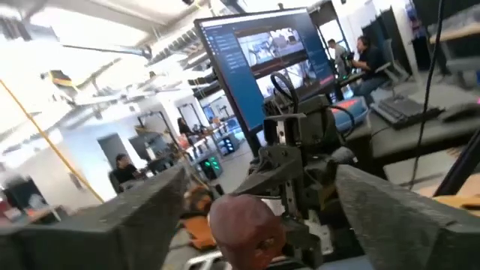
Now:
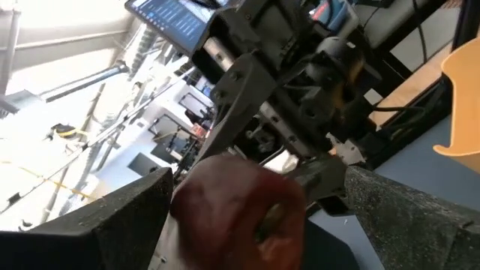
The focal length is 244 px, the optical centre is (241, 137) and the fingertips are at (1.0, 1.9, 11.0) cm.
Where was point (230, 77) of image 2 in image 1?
[281, 152]
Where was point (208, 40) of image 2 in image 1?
[280, 121]
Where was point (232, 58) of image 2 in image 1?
[287, 138]
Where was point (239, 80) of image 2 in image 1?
[286, 157]
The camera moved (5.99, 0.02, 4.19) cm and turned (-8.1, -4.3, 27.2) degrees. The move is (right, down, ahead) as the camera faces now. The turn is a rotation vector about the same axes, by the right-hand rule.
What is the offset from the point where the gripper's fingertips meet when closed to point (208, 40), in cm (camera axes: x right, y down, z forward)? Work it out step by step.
Match in image 1: (280, 121)
Lens distortion: small
Corrected for the turn = (280, 121) rotated by (8.1, 4.3, -27.2) degrees = (279, 65)
Shift in x = 279 - 208 = 71 px
Pixels from centre = 279 - 241 = 38 px
Depth = (focal length * move right - pixels from centre * move ahead) / shift = (244 * 5.99 - 38 * 4.19) / 71 = (1461.56 - 159.22) / 71 = 1302.34 / 71 = 18.3 cm
Right of the camera = (x - centre x) * depth / focal length = (208 - 241) * 18.3 / 244 = -2.5 cm
Down from the camera = (y - centre y) * depth / focal length = (40 - 137) * 18.3 / 244 = -7.3 cm
Offset = (right, down, depth) - fingertips = (-2.5, -7.3, 18.3) - (1.0, 1.9, 11.0) = (-3.5, -9.2, 7.3) cm
Between the fingers? no
